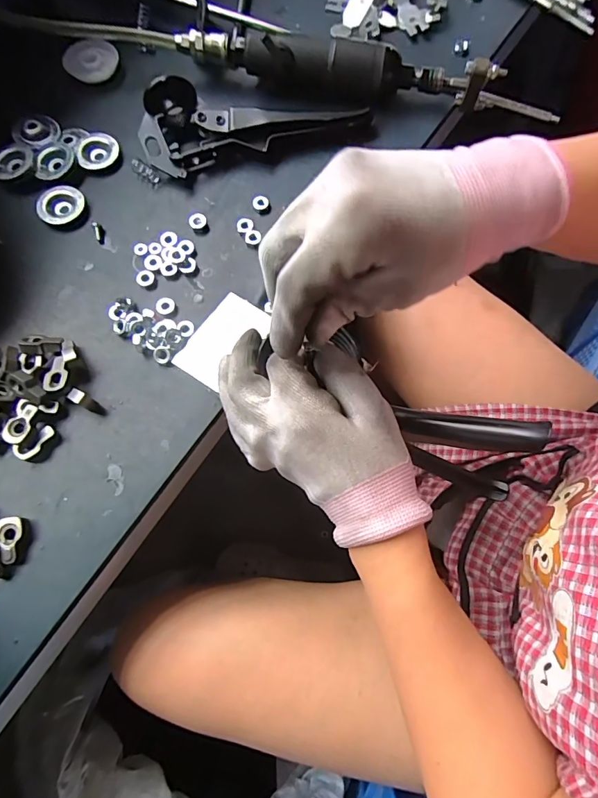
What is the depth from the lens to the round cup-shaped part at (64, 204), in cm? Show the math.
Edges: (35, 206), (86, 206)
True size across the line of sight ≈ 4.4 cm
Apparent size = 86 - 35 = 51 px
Focal length ≈ 430 px
Depth = focal length * true size / apparent size = 430 * 4.4 / 51 = 37.1 cm
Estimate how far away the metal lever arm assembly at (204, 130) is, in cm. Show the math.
Edges: (151, 83), (370, 120)
True size across the line of sight ≈ 19.5 cm
Apparent size = sqrt((370 - 151)^2 + (120 - 83)^2) = 222 px
Depth = focal length * true size / apparent size = 430 * 19.5 / 222 = 37.8 cm
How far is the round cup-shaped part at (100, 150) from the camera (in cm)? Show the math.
Edges: (75, 152), (120, 152)
True size across the line of sight ≈ 4.0 cm
Apparent size = 120 - 75 = 45 px
Depth = focal length * true size / apparent size = 430 * 4.0 / 45 = 38.2 cm
